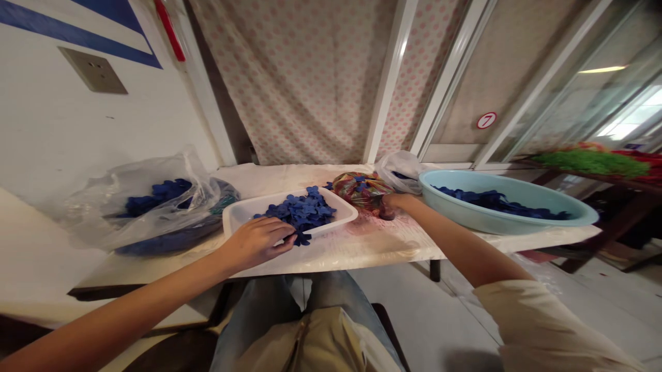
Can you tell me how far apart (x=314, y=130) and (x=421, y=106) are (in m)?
0.611

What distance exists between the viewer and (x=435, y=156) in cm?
200.5

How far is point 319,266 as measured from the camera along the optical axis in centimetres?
32.3

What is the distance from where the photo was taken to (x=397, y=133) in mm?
975

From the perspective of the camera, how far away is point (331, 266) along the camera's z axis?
1.073 ft

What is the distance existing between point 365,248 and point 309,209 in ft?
0.596

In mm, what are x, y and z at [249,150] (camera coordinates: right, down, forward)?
(-417, -264, 906)

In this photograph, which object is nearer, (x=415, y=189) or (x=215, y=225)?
(x=215, y=225)

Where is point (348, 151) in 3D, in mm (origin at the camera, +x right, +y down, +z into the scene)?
(149, -282, 993)

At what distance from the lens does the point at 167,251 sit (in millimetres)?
325

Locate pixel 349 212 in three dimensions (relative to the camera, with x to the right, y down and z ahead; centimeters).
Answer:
(6.2, 8.7, 40.3)

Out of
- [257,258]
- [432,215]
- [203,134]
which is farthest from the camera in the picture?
[203,134]

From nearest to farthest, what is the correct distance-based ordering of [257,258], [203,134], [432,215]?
[257,258] → [432,215] → [203,134]

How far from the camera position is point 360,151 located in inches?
39.57

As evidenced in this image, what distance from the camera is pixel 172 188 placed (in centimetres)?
47.1

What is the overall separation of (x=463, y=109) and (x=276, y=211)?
48.61 inches

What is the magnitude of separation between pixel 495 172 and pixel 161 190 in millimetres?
1866

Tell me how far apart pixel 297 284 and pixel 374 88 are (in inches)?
54.06

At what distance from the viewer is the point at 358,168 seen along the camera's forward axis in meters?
0.895

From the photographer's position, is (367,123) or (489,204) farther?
(367,123)

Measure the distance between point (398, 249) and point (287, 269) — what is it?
24.5 centimetres

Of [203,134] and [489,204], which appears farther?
[203,134]

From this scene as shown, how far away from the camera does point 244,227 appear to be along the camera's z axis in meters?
0.239
